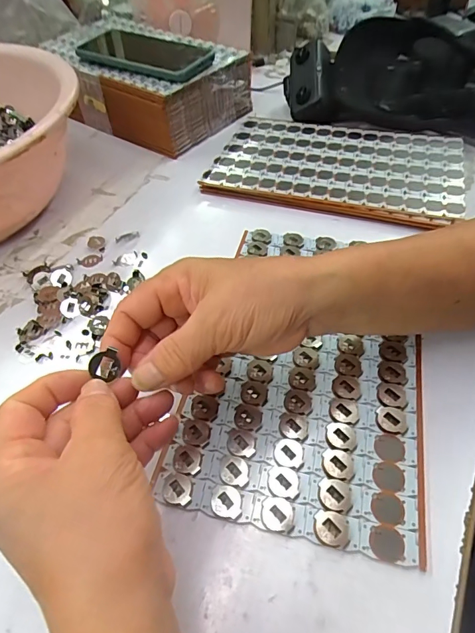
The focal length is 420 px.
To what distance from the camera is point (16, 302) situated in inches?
14.32

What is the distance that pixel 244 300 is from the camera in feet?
0.704

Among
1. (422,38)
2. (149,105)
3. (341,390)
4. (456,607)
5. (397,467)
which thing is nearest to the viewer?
(456,607)

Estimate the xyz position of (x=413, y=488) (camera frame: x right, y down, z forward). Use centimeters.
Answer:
(10.3, 10.0, 24.6)

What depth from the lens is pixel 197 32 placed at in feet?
2.226

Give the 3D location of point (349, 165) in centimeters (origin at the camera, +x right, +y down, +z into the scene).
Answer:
(12.1, -16.3, 45.3)

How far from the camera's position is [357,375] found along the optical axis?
0.293 meters

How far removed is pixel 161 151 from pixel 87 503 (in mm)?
441

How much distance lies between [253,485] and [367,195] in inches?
11.83

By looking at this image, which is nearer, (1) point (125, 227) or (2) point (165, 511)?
(2) point (165, 511)

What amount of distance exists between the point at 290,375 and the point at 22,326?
0.221 meters

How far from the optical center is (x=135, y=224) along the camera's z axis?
1.376 ft

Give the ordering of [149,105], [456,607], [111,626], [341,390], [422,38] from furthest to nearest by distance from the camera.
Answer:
[422,38] > [149,105] > [341,390] > [456,607] > [111,626]

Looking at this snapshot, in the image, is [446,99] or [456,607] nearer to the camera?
[456,607]

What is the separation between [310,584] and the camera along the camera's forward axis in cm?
22.1

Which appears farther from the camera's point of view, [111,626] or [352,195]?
[352,195]

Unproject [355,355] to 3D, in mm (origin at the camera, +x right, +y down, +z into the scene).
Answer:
(85, 29, 303)

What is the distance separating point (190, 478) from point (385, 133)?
0.442 m

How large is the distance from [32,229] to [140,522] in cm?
35.8

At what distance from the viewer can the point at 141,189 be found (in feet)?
1.520

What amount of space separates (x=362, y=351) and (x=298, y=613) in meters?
0.167

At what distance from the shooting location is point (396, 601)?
21.4 centimetres

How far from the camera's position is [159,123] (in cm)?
47.1
